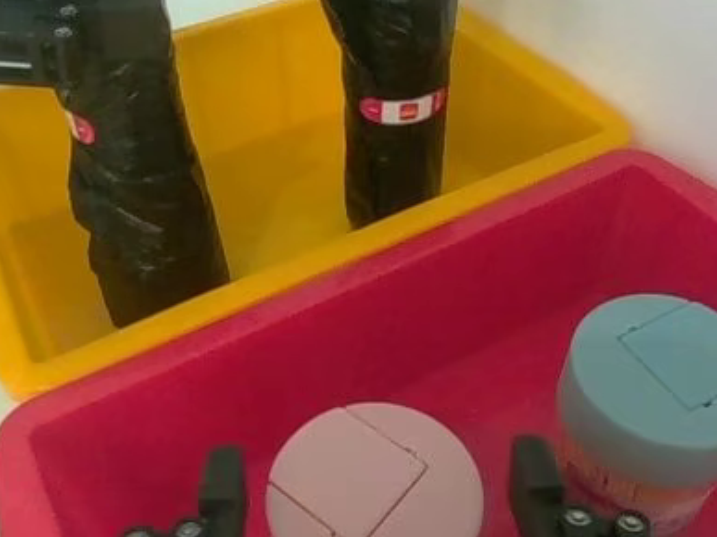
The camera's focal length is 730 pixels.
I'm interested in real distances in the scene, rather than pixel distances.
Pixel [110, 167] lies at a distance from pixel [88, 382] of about 0.078 m.
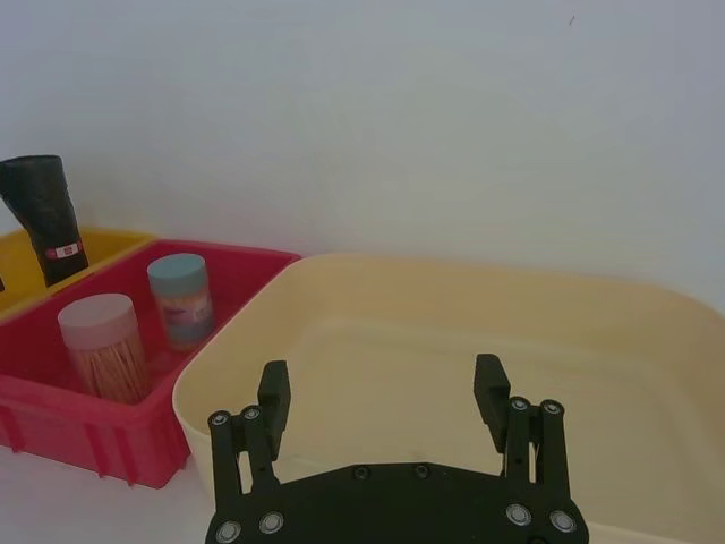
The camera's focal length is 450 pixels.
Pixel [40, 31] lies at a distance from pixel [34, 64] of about 0.036 m.
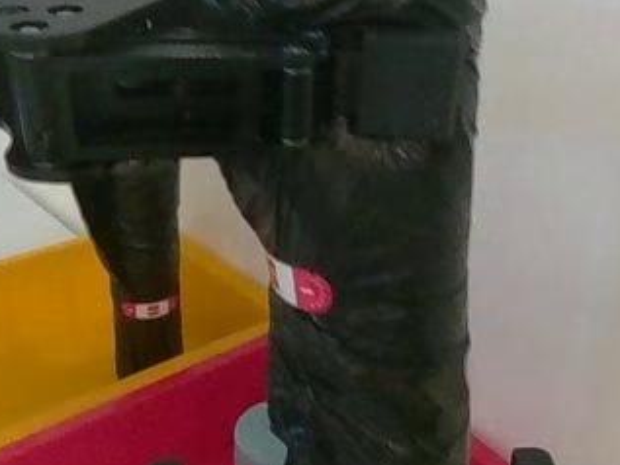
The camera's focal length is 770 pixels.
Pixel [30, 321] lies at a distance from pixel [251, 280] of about 0.164 m.
